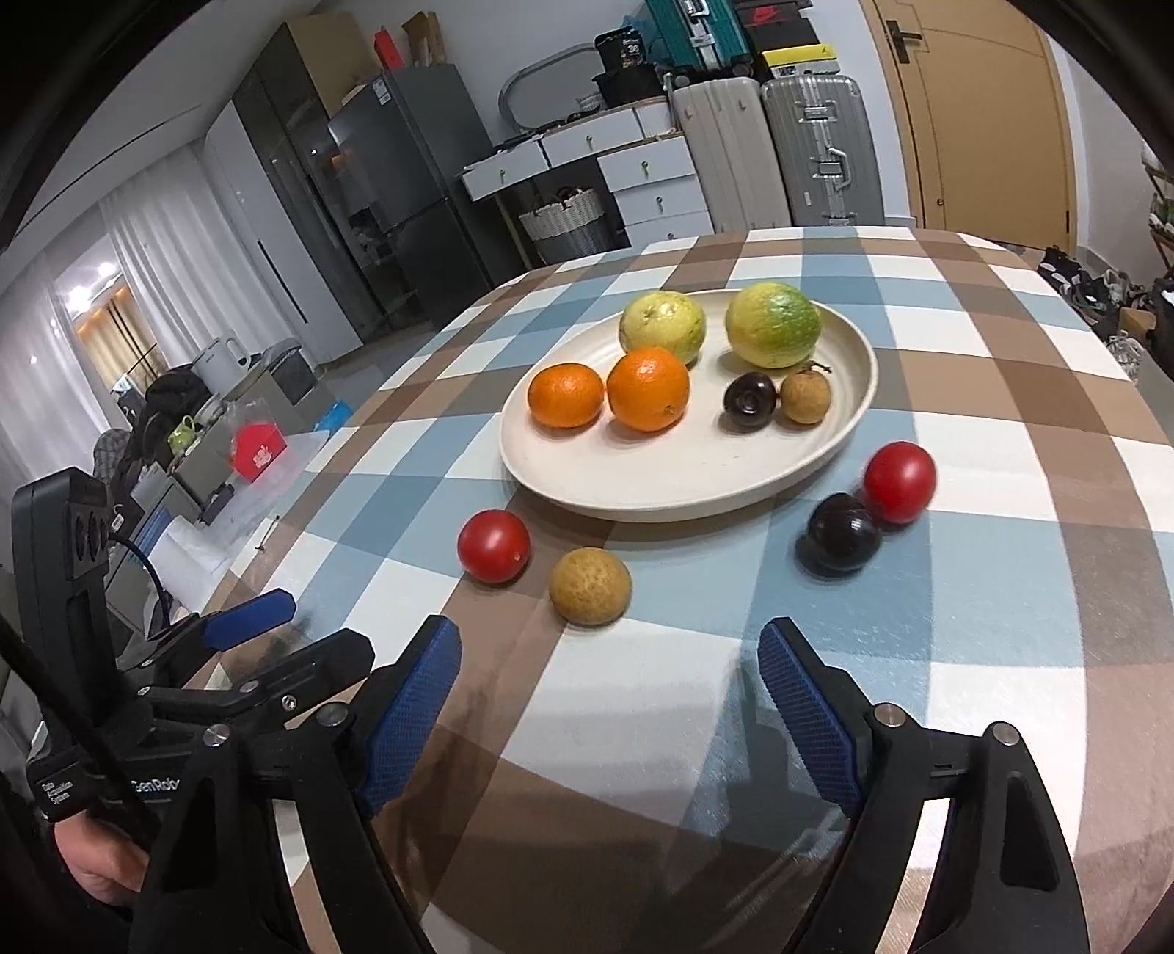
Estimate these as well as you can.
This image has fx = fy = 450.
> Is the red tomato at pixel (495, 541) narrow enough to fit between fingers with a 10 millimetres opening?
No
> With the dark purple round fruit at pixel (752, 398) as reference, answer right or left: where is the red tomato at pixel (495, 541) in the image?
Left
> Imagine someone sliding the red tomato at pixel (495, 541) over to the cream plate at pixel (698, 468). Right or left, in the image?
Right
